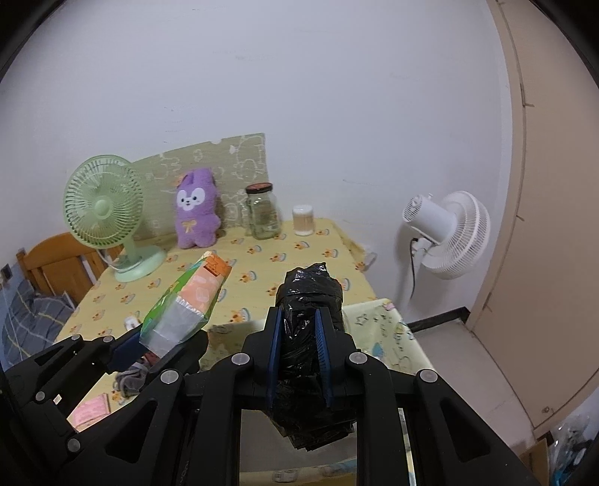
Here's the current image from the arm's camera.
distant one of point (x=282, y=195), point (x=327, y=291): point (x=282, y=195)
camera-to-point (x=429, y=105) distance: 55.7 cm
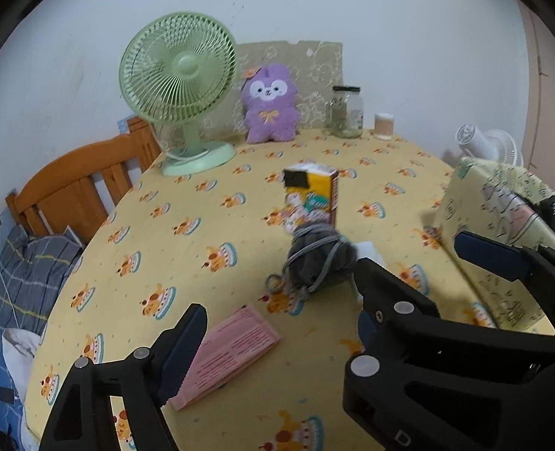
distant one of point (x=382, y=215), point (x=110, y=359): point (x=382, y=215)
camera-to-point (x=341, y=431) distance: 9.0 cm
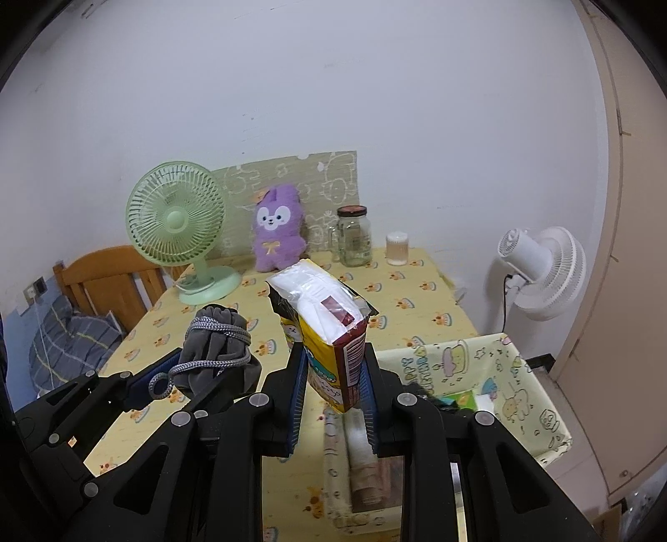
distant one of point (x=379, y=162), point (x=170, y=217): point (x=379, y=162)
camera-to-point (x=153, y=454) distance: 4.7 cm
